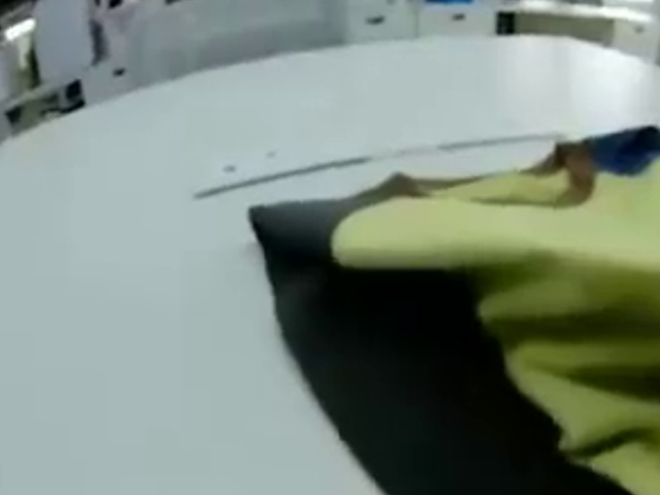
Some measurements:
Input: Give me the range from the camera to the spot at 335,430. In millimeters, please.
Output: 150 mm
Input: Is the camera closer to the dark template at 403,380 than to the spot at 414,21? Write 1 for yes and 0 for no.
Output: 1
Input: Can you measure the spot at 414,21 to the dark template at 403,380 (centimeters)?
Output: 226.4 cm
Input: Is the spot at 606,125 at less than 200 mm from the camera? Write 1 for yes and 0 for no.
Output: 0
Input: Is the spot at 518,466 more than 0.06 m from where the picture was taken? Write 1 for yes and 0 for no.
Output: 1
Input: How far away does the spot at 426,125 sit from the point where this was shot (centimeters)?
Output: 39.0 cm
